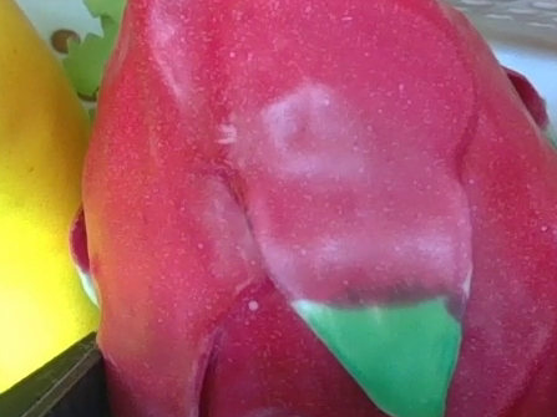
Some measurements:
Measured from the camera, point (x=290, y=54) is 10.9 cm away.
From the lens, point (x=193, y=392) is about 11.2 cm away.
The distance from the camera to point (x=166, y=164) is 11.1 cm.
When point (x=314, y=79) and point (x=79, y=135) are compared by distance to the camera, the closer is point (x=314, y=79).
In this image, the depth of point (x=15, y=140) is roughly 13.4 cm.
The 3D distance between point (x=39, y=115) and point (x=314, y=79) comes to 5.2 cm.
In camera coordinates, point (x=39, y=115) has a depth of 13.6 cm.
